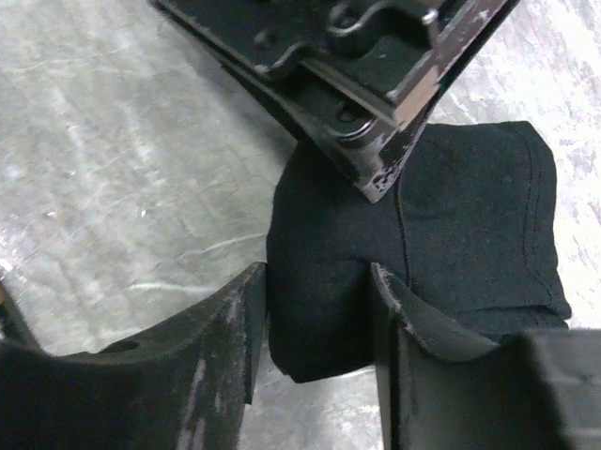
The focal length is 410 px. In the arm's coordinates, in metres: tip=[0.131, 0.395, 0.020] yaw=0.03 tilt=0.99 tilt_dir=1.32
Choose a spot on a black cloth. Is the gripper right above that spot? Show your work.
Black cloth: pixel (455, 230)
Where the gripper would land: (319, 274)
Gap right in the image ~ 0.066 m
Gap up in the image ~ 0.017 m
Image right, in the arm's axes = (cos(yaw), sin(yaw)) = (cos(0.03), sin(0.03)) = (1.000, 0.030)
Image up, in the arm's axes = (-sin(yaw), cos(yaw)) = (-0.030, 1.000)
Move = gap right * image right + gap up * image up = 0.066 * (1.000, 0.030) + 0.017 * (-0.030, 1.000) = (0.065, 0.019) m
Target = tip + move = (0.131, 0.395) + (0.065, 0.019) = (0.196, 0.414) m
Length of the move = sqrt(0.065**2 + 0.019**2) = 0.068 m
Lined up (within 0.02 m)? 0.068 >= 0.02, so no
